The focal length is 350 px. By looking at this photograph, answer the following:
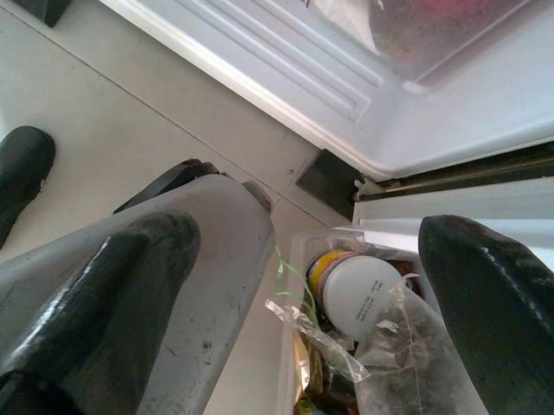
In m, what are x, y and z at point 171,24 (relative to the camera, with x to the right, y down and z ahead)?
(-0.128, -0.224, 0.432)

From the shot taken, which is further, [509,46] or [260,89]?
[260,89]

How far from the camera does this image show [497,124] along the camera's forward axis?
0.929ft

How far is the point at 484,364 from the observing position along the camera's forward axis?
0.243 feet

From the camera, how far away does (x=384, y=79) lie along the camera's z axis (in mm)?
416

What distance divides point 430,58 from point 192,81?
326mm

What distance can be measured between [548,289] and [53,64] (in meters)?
0.640

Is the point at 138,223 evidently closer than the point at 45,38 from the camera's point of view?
Yes

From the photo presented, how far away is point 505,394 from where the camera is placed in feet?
0.223

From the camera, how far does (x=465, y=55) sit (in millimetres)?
380

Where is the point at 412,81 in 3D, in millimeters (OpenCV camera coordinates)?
(164, -147, 415)

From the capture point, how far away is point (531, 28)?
30.1 centimetres

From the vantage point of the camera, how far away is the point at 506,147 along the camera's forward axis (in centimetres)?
26.4

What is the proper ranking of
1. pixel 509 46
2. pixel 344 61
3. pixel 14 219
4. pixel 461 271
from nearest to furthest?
pixel 461 271, pixel 509 46, pixel 344 61, pixel 14 219

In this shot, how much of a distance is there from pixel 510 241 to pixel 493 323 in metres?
0.017

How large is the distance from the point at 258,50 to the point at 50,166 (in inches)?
14.10

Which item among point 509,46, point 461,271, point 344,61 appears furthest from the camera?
point 344,61

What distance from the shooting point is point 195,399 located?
0.336 feet

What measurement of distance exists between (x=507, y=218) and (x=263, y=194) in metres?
0.161

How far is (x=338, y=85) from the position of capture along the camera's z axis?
16.37 inches

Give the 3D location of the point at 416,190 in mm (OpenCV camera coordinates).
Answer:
(150, -15, 370)

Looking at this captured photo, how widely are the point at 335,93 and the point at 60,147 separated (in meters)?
0.416

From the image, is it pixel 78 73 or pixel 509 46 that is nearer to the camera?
pixel 509 46
